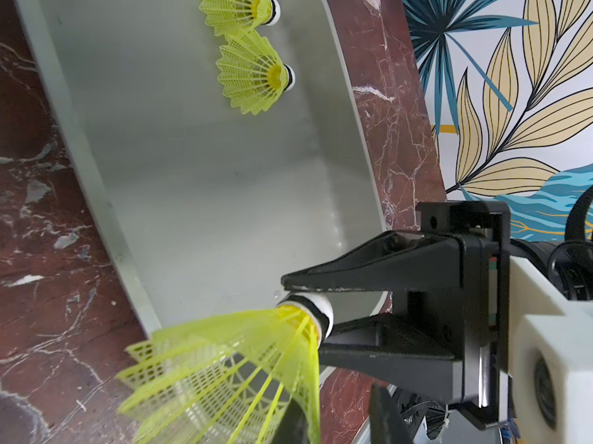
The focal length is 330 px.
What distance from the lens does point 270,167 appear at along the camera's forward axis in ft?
1.118

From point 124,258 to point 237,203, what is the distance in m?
0.130

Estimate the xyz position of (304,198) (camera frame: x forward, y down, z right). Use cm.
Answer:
(36.9, -2.4, 1.1)

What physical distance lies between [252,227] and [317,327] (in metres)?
0.191

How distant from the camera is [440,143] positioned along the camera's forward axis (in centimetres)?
68.9

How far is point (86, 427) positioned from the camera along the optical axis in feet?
0.748

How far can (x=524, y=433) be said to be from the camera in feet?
0.317

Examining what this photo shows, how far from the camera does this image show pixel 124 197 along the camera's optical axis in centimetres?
25.0

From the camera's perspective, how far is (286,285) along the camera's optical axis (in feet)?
0.500

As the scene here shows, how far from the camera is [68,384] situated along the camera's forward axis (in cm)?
22.4

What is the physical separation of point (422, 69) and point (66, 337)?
70.9 centimetres

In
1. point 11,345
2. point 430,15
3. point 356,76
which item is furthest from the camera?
point 430,15

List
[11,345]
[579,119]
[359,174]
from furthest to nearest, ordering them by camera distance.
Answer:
[579,119], [359,174], [11,345]

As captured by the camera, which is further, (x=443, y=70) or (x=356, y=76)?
(x=443, y=70)

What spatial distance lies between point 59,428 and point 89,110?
7.34 inches

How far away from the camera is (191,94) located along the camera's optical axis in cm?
29.1

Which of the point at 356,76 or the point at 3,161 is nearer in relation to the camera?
the point at 3,161

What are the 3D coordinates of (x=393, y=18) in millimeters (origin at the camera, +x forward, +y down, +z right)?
(570, -345, 177)

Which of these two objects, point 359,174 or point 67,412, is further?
point 359,174

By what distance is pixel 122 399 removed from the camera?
0.242 m

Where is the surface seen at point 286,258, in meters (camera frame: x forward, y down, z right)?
(0.345, 0.035, -0.008)

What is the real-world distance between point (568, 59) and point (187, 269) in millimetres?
653

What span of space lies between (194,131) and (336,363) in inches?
8.61
